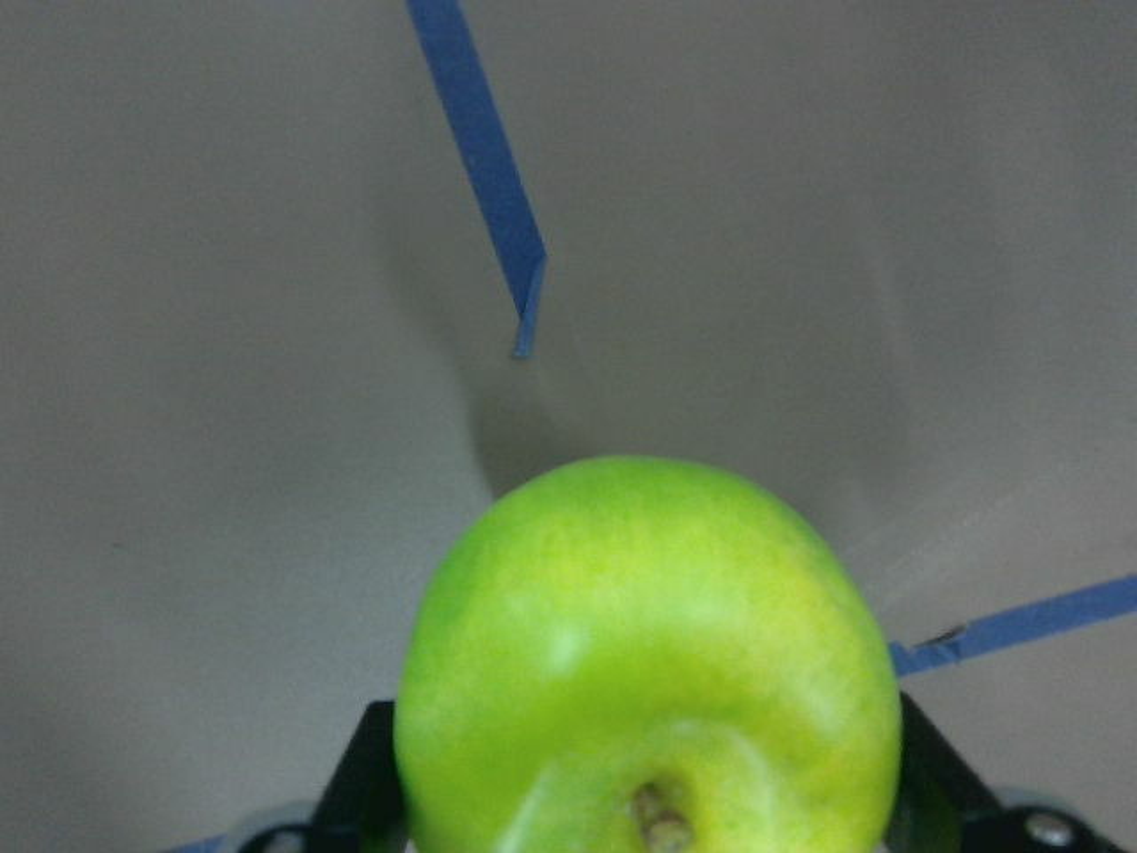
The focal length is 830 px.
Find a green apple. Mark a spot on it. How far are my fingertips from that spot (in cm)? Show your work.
Where the fingertips would meet: pixel (633, 726), depth ≈ 16.0 cm
Green apple: pixel (649, 667), depth ≈ 12.0 cm
Forward = object depth - fingertip depth = 12.0 - 16.0 = -4.0 cm
Right of the fingertips ≈ -0.1 cm
Down from the fingertips ≈ -2.3 cm
Total distance = sqrt(forward^2 + right^2 + down^2) = sqrt((-4.0)^2 + (-0.1)^2 + (-2.3)^2) = 4.6 cm
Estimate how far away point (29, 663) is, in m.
0.20
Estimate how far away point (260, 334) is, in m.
0.18
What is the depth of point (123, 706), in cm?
20.7
